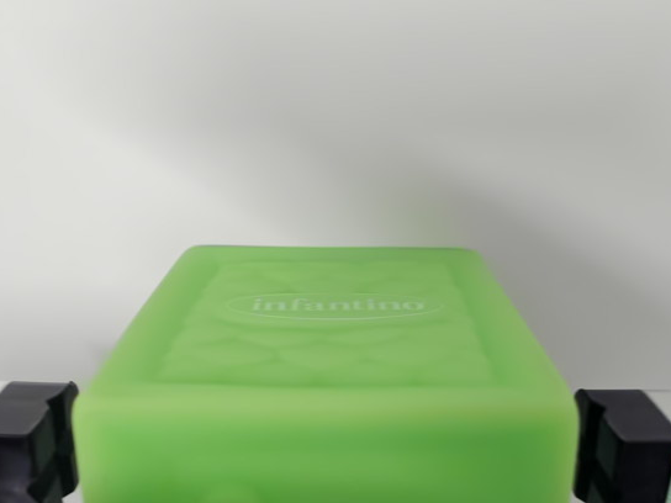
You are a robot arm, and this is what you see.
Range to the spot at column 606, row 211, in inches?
4.4 inches
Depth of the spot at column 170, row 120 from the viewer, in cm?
10.7 centimetres
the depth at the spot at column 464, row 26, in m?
0.103 metres
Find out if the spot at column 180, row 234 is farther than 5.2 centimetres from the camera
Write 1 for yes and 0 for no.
1
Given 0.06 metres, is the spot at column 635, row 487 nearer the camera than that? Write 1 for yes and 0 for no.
0
